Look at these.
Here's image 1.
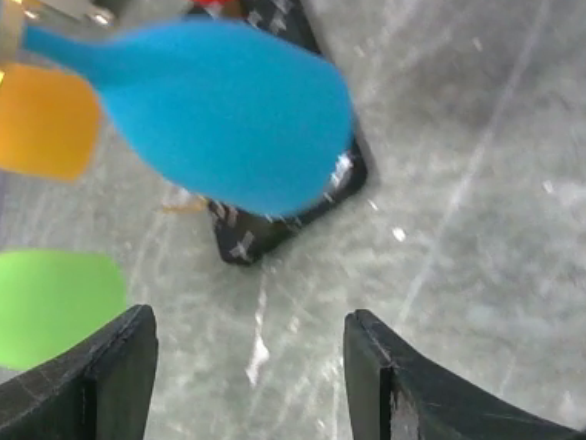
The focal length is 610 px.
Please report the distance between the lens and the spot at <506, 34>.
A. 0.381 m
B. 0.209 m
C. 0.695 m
A

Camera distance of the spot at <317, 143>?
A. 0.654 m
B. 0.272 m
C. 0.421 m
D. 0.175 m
B

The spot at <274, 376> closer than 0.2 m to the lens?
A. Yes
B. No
B

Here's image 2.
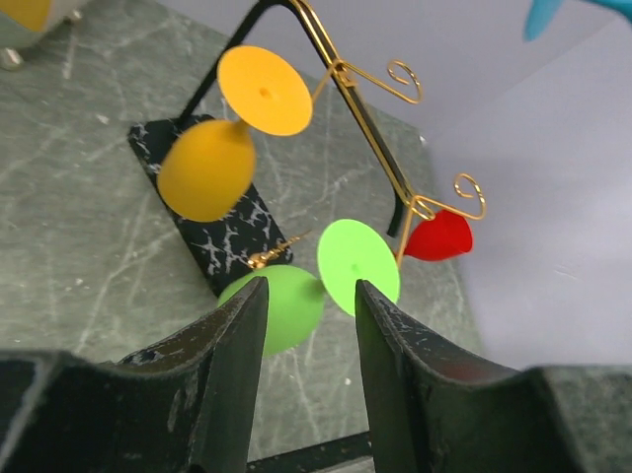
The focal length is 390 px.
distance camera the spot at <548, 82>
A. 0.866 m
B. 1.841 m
A

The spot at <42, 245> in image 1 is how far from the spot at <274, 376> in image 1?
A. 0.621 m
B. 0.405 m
B

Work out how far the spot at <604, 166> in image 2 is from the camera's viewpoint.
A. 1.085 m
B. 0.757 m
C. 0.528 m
B

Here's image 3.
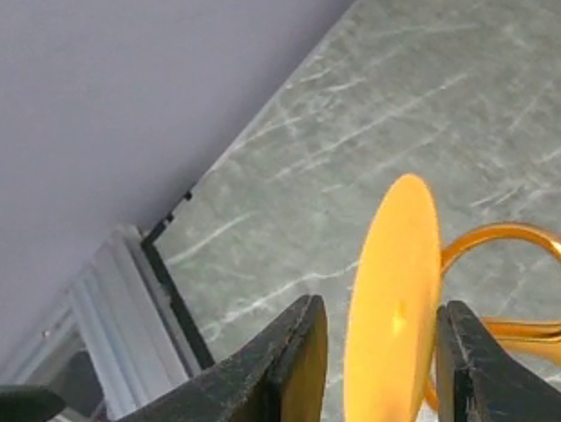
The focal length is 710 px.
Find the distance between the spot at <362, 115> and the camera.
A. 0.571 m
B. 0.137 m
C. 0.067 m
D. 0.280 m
A

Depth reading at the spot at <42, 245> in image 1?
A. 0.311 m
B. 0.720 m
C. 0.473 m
B

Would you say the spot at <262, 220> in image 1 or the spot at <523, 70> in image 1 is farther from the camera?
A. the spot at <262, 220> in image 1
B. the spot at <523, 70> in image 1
A

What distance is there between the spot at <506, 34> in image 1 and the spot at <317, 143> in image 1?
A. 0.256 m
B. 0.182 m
B

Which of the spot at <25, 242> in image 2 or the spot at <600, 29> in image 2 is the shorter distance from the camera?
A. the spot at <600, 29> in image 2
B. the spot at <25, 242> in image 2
B

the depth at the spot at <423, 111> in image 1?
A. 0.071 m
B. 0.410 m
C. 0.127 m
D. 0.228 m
B

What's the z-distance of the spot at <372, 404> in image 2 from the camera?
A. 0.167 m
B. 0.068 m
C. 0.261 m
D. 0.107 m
D

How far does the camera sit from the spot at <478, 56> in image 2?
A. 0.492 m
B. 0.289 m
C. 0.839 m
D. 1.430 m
C

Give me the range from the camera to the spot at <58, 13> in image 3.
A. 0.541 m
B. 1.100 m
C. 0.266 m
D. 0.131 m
A

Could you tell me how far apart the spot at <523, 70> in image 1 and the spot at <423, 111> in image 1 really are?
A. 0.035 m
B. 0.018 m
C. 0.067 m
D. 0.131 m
C

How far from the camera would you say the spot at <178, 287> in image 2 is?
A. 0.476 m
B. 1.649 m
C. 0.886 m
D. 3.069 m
A

